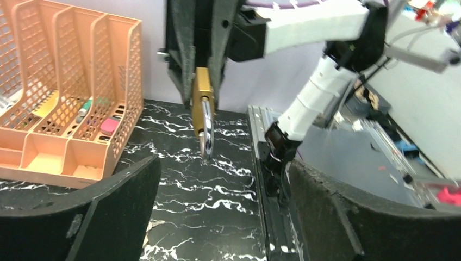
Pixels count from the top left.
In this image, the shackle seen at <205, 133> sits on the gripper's left.
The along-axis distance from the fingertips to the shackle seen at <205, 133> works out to 0.03 metres.
